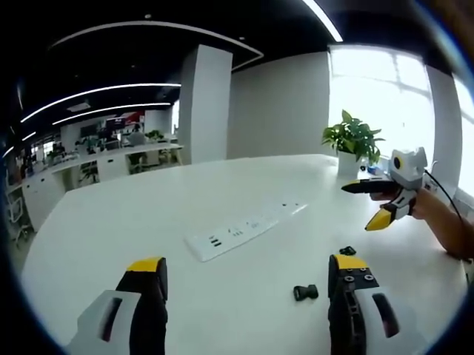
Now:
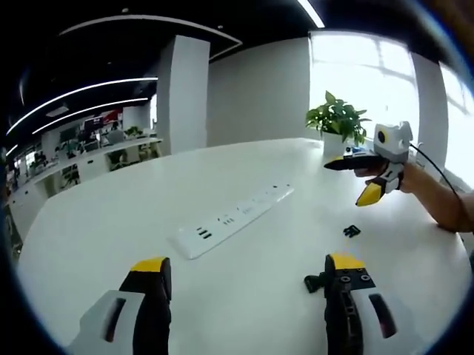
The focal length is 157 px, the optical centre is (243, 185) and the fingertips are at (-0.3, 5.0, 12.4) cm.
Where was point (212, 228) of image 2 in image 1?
[222, 238]
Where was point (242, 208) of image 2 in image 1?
[251, 222]
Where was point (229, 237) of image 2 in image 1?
[237, 246]
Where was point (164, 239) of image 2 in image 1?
[180, 243]
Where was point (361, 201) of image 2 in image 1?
[370, 226]
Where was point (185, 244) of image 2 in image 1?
[198, 248]
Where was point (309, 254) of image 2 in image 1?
[313, 269]
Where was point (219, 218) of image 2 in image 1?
[230, 230]
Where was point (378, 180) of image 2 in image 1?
[390, 206]
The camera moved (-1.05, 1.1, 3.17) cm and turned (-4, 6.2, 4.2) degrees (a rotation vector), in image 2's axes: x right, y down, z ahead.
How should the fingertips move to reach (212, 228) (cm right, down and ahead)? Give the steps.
Match in image 1: (222, 238)
Lens distortion: small
With the camera's turn undone = (222, 238) rotated by (4, -6.2, -4.2) degrees = (209, 229)
Shift in x = 209 − 212 = -3 px, too small to triangulate
Depth ≈ 21.5 cm
Right of the camera ≈ -4.5 cm
Down from the camera ≈ 6.2 cm
Offset = (right, down, depth) − fingertips = (-4.5, 6.2, 21.5) − (-0.3, 5.0, 12.4) = (-4.2, 1.2, 9.1) cm
Would closing now pinch that exact spot? no
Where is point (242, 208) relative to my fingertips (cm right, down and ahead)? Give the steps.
Match in image 1: (251, 222)
Lens distortion: small
With the camera's turn undone = (251, 222) rotated by (4, -6.2, -4.2) degrees = (236, 211)
Shift in x = 236 − 242 = -6 px, too small to triangulate
Depth ≈ 26.8 cm
Right of the camera = (x − centre x) × depth / focal length = (242 − 243) × 26.8 / 157 = -0.2 cm
Down from the camera = (y − centre y) × depth / focal length = (208 − 185) × 26.8 / 157 = 3.9 cm
Offset = (right, down, depth) − fingertips = (-0.2, 3.9, 26.8) − (-0.3, 5.0, 12.4) = (0.1, -1.1, 14.4) cm
Would closing now pinch that exact spot? no
